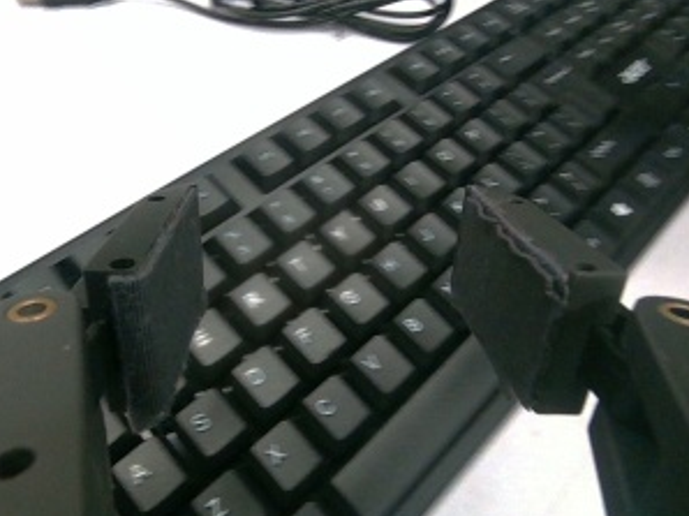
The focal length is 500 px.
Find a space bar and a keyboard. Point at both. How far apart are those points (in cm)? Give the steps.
Space bar: pixel (387, 468), depth ≈ 13.2 cm
Keyboard: pixel (556, 102), depth ≈ 21.6 cm
Gap in the image plane ≈ 15.3 cm
Depth gap = 21.6 - 13.2 = 8.4 cm
Straight-line distance = √(gap in the image plane² + depth gap²) = √(15.3² + 8.4²) = 17.5 cm
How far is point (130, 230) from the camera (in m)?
0.091
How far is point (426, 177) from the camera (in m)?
0.182
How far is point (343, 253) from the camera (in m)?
0.162
